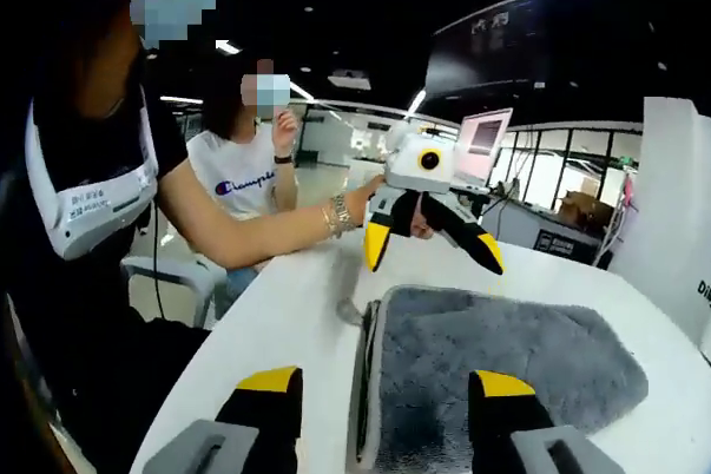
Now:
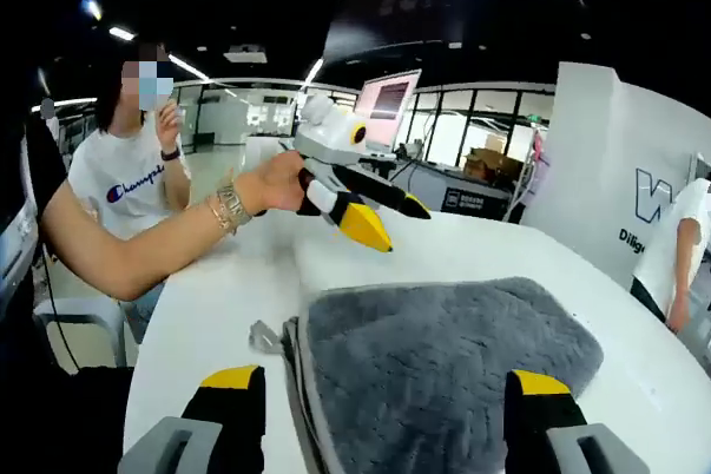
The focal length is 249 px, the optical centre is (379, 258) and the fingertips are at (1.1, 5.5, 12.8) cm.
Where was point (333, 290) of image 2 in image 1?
[414, 285]
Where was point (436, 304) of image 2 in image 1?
[500, 314]
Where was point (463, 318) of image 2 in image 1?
[521, 329]
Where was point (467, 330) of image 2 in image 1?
[521, 339]
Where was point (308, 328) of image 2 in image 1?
[386, 310]
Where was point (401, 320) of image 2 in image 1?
[464, 319]
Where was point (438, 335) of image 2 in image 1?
[493, 337]
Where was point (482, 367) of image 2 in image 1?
[526, 368]
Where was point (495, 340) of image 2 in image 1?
[545, 352]
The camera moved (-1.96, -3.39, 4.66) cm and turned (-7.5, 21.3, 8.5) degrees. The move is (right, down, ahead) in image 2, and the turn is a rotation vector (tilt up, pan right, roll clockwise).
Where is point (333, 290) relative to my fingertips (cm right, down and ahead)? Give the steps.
Same point in image 1: (414, 285)
Lens distortion: small
With the camera's turn undone = (414, 285) rotated by (7.5, -21.3, -8.5) degrees = (322, 254)
Parallax in y = 254 − 290 = -36 px
Pixels from centre = 254 − 258 = -4 px
Depth = (focal length × move down − pixels from centre × move ahead) / parallax = (249 × (-3.39) − (-4) × 4.66) / (-36) = (-844.11 − (-18.64)) / (-36) = -825.47 / (-36) = 22.9 cm
Right of the camera = (x − centre x) × depth / focal length = (333 − 379) × 22.9 / 249 = -4.2 cm
Down from the camera = (y − centre y) × depth / focal length = (290 − 258) × 22.9 / 249 = 2.9 cm
Offset = (right, down, depth) − fingertips = (-4.2, 2.9, 22.9) − (1.1, 5.5, 12.8) = (-5.3, -2.6, 10.1) cm
If I closed now, would that point be between the fingertips? no
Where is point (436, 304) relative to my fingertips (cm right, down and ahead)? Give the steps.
Same point in image 1: (500, 314)
Lens distortion: large, but it mostly cancels out here
With the camera's turn undone = (500, 314) rotated by (7.5, -21.3, -8.5) degrees = (402, 267)
Parallax in y = 267 − 304 = -37 px
Pixels from centre = 267 − 258 = 9 px
Depth = (focal length × move down − pixels from centre × move ahead) / parallax = (249 × (-3.39) − 9 × 4.66) / (-37) = (-844.11 − 41.94) / (-37) = -886.05 / (-37) = 23.9 cm
Right of the camera ≈ 5.6 cm
Down from the camera ≈ 4.5 cm
Offset = (right, down, depth) − fingertips = (5.6, 4.5, 23.9) − (1.1, 5.5, 12.8) = (4.5, -1.0, 11.1) cm
If I closed now, would that point be between the fingertips? no
